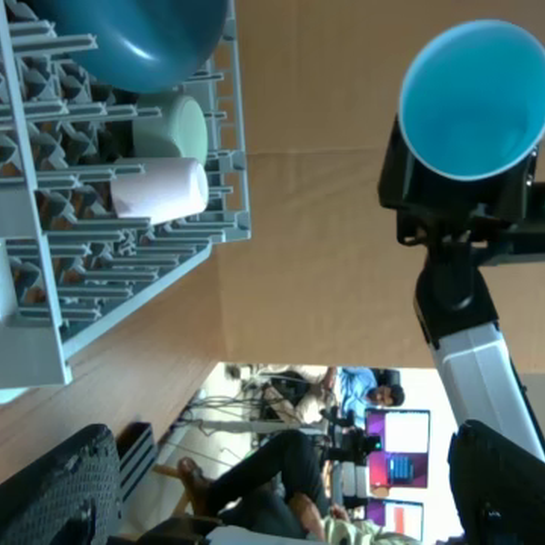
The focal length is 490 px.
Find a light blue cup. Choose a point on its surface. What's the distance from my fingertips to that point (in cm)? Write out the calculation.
Where the fingertips would meet: at (280, 447), depth ≈ 9.5 cm
Light blue cup: at (479, 96), depth ≈ 27.7 cm
Forward = object depth − fingertip depth = 27.7 − 9.5 = 18.2 cm
Right of the fingertips ≈ 11.1 cm
Down from the fingertips ≈ -13.4 cm
Distance = √(forward² + right² + down²) = √(18.2² + 11.1² + (-13.4)²) = 25.2 cm
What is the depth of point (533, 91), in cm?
25.1
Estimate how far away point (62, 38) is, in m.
0.388
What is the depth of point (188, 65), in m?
0.485
